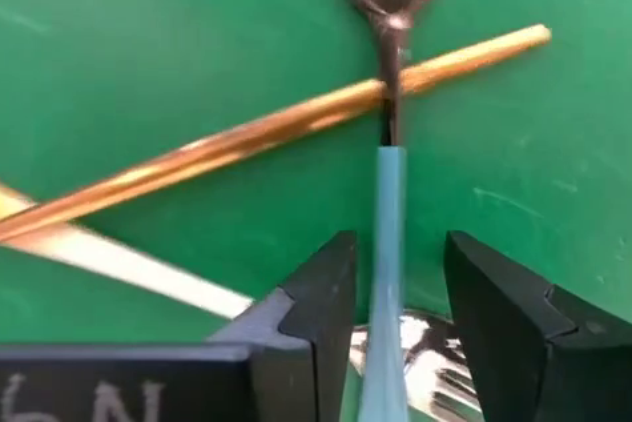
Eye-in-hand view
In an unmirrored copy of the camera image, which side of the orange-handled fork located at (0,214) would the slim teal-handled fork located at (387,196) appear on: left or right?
Right.
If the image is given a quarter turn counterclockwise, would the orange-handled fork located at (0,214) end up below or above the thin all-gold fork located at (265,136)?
Below.
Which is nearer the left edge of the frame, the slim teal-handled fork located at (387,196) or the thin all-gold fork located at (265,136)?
The thin all-gold fork.
